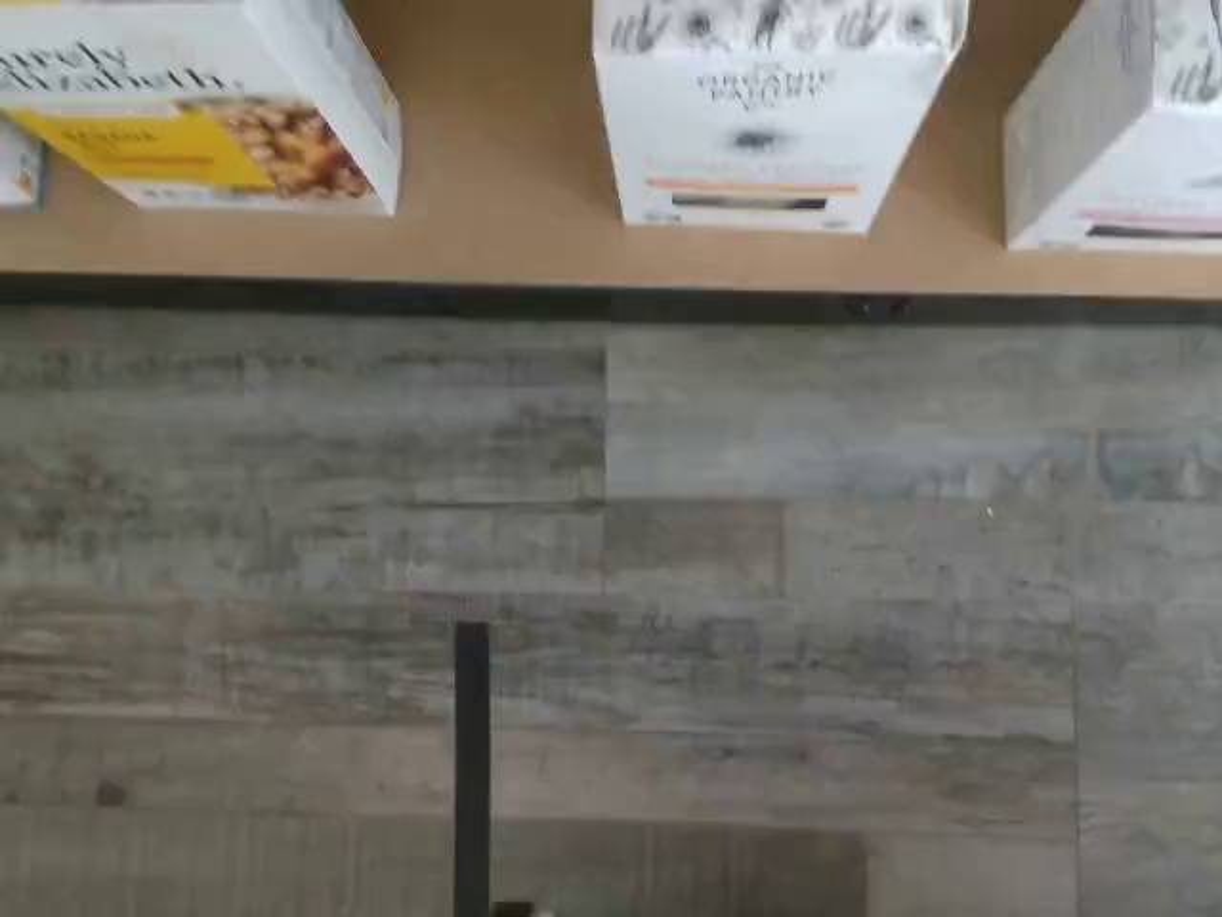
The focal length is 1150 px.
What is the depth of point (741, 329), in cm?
63.3
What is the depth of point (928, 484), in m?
0.617
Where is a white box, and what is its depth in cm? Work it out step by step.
Position in the image: (757, 113)
Endpoints: (606, 116), (925, 116)
Size in pixels = 925 − 606 = 319 px
Physical size ≈ 11.8 cm
Distance = focal length × physical size ÷ size in pixels = 1150 × 11.8 ÷ 319 = 42.5 cm
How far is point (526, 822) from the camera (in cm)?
61.0
